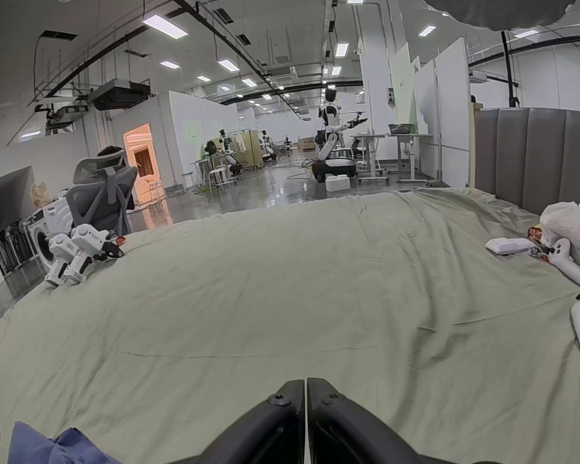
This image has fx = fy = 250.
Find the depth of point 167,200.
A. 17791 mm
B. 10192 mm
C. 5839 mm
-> C
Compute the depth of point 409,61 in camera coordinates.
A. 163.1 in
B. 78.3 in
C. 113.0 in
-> C
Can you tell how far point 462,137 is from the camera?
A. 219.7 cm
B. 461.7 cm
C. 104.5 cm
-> A
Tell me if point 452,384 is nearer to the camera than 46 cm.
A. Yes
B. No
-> A
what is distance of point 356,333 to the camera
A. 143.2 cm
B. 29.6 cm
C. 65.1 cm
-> B
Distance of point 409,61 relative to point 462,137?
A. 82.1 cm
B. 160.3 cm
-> B
